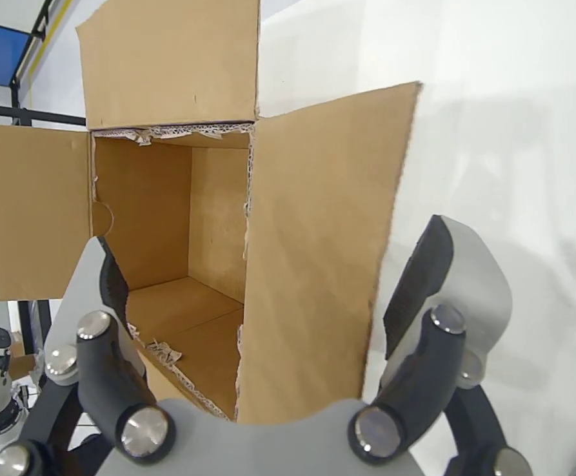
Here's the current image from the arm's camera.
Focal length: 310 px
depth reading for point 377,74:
291 millimetres.
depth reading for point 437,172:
274 millimetres.
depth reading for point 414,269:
98 millimetres.
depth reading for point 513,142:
235 millimetres.
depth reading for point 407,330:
89 millimetres.
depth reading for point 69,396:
77 millimetres.
